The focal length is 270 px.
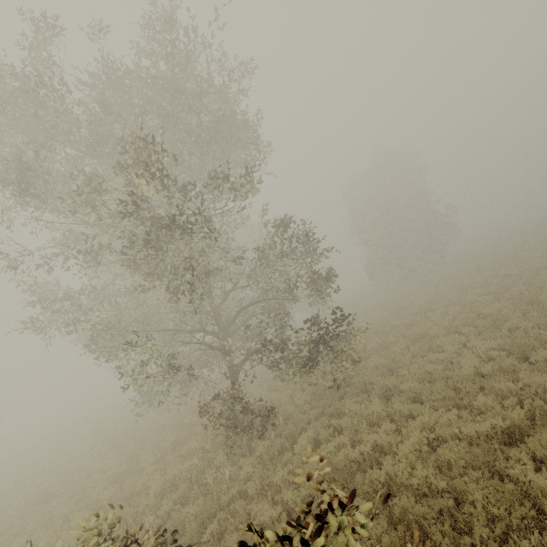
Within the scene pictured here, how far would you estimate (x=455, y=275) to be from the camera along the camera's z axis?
82.1 ft

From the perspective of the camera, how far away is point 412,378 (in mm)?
9867

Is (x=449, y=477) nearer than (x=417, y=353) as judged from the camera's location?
Yes

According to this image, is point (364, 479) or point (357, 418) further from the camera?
point (357, 418)

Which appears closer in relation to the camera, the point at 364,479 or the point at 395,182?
the point at 364,479

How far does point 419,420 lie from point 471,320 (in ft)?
26.2

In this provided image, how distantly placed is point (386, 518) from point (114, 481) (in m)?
11.1

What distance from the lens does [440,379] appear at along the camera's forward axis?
9.12m

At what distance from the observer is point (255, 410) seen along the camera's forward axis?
34.1 ft

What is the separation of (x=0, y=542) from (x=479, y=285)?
27567 mm

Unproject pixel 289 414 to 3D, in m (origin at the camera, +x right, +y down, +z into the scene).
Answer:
(0.68, 6.04, 11.68)

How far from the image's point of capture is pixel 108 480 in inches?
450

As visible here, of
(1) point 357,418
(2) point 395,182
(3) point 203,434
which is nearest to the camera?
(1) point 357,418

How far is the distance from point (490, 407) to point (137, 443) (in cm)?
1610

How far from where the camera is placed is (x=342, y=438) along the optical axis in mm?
7898

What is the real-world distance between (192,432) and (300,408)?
591 centimetres

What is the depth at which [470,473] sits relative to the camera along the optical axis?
5457mm

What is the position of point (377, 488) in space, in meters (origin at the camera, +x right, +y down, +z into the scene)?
(2.20, 4.56, 5.80)

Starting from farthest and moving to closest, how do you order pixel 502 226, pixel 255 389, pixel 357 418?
pixel 502 226, pixel 255 389, pixel 357 418
